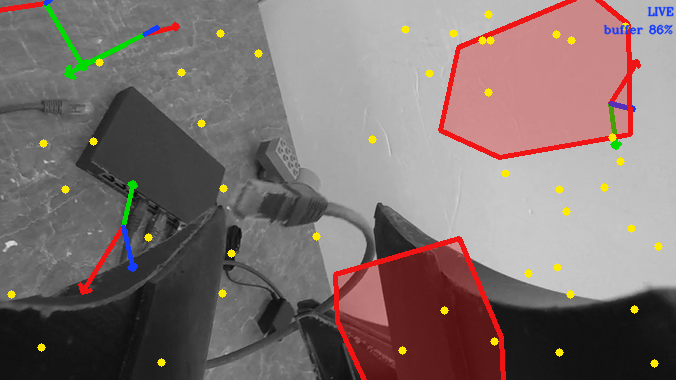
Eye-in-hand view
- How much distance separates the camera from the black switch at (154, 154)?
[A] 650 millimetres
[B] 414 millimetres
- [B]
